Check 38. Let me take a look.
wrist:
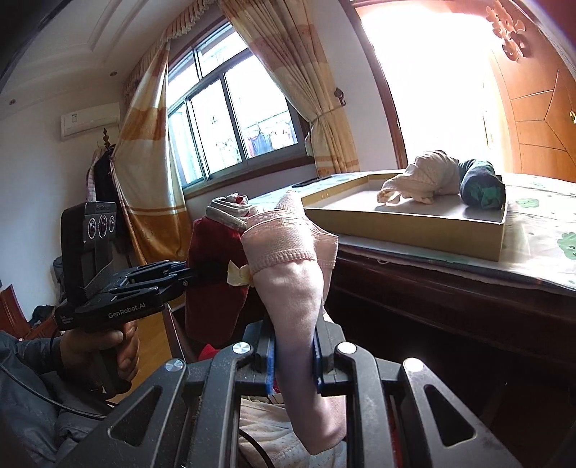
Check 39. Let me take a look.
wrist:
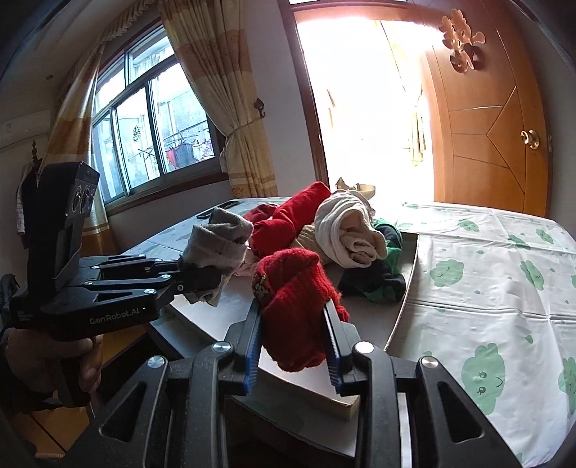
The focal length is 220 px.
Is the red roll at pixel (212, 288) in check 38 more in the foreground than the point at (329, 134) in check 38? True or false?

true

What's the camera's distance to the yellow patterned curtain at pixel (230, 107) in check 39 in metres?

~1.07 meters

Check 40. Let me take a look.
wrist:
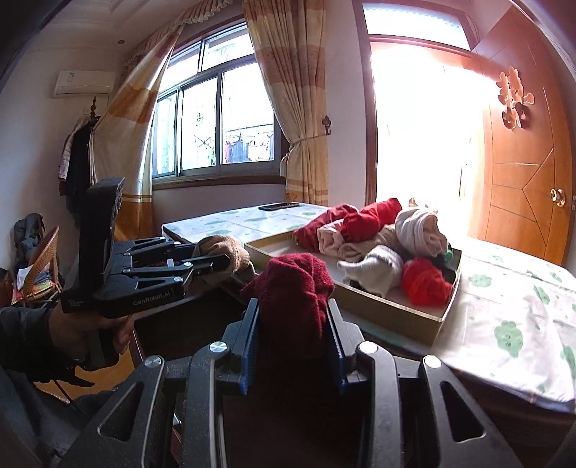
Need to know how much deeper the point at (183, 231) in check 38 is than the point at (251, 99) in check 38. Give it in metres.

~0.58 meters

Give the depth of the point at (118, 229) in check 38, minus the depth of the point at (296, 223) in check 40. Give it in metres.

1.26 meters

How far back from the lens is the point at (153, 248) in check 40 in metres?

~0.20 meters

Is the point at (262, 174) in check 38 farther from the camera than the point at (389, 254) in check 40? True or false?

true

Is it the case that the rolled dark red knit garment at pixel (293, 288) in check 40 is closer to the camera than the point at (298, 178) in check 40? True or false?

true

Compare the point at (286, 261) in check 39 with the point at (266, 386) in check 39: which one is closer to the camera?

the point at (286, 261) in check 39

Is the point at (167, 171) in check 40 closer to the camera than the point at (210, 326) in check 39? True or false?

false

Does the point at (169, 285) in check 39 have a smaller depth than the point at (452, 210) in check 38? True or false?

true

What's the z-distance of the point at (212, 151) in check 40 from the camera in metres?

~1.77 meters

